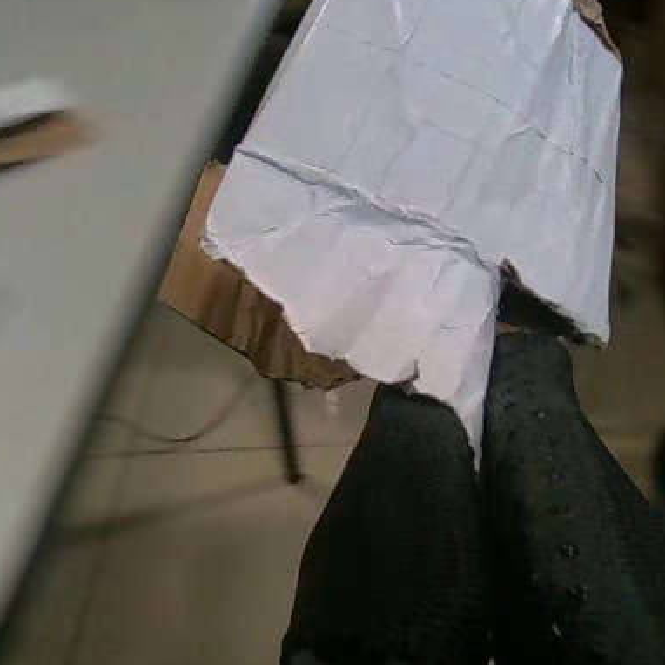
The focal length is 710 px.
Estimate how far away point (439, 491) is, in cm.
6.6
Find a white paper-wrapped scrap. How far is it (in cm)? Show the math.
Location: (427, 152)
Edge pixels: (277, 73), (610, 251)
Span in pixels = √((610 - 277)² + (251 - 73)²) = 378 px
True span ≈ 5.4 cm
Distance = focal length × true span / span in pixels = 710 × 5.4 / 378 = 10.1 cm
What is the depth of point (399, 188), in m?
0.10
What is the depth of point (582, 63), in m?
0.12
